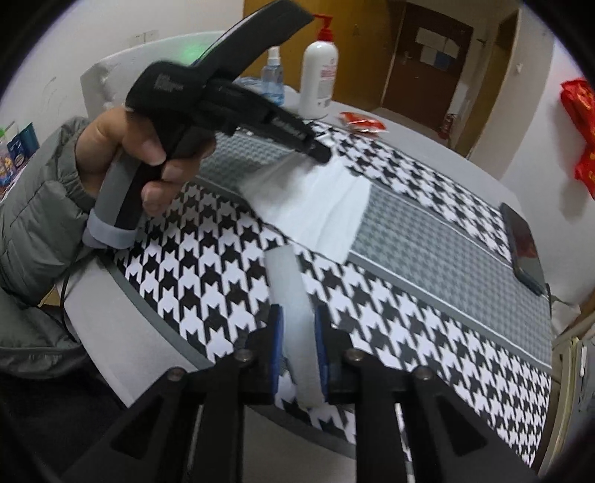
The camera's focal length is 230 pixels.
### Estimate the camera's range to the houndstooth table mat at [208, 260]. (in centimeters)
16.4 cm.

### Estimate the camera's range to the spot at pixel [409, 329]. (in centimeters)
14.5 cm.

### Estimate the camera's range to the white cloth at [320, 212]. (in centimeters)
19.8 cm.

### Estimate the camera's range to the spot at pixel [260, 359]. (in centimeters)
7.7 cm.

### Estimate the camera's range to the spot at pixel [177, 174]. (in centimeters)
12.7 cm.

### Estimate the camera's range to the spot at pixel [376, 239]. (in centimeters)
19.4 cm.

